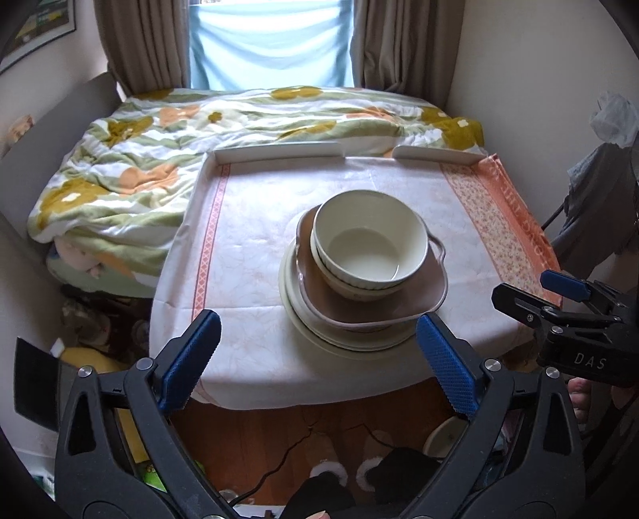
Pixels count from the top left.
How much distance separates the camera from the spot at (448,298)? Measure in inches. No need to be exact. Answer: 12 inches
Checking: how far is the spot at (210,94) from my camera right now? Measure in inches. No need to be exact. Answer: 45 inches
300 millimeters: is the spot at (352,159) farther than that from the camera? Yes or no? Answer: Yes
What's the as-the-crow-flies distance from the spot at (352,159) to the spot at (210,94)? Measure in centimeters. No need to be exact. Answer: 119 centimeters
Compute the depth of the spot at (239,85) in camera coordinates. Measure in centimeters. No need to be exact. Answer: 127 centimeters
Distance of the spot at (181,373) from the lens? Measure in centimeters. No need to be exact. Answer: 7 centimeters
